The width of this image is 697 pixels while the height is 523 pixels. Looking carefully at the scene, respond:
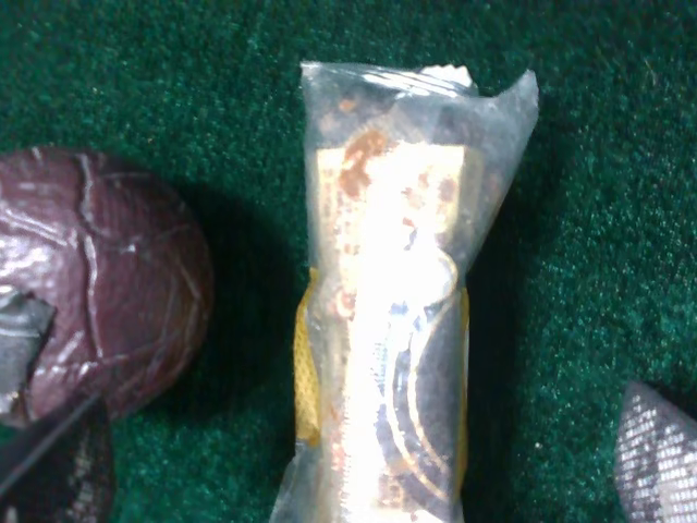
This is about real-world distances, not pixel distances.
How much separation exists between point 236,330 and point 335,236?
0.049 m

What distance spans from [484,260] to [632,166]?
0.038 metres

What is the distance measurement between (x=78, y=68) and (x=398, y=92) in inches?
3.47

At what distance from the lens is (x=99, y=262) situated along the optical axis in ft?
0.374

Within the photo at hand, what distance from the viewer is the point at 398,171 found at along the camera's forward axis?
119 mm

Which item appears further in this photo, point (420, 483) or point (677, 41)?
point (677, 41)

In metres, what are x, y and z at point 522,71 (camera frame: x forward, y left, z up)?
(0.150, -0.040, 0.044)

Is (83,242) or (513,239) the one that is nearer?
(83,242)

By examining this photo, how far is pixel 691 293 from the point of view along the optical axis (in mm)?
145

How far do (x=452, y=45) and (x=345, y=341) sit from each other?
75 millimetres

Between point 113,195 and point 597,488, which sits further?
point 597,488

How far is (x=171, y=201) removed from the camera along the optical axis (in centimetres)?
13.2

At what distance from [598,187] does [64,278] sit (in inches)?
4.40

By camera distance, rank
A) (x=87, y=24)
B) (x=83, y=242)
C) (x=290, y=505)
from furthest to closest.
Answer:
(x=87, y=24), (x=290, y=505), (x=83, y=242)

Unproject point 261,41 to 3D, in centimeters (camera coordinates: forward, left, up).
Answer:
(15.9, 2.0, 5.4)

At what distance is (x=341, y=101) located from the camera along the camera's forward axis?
0.418ft

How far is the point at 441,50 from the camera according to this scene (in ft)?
0.501

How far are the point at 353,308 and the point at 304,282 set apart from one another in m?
0.037

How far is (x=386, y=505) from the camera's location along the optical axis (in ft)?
0.394

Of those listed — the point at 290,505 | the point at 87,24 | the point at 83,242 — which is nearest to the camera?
the point at 83,242

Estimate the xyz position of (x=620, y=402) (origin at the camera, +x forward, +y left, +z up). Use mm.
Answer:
(147, -61, -30)

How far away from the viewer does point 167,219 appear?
0.415 feet

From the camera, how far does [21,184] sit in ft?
0.379
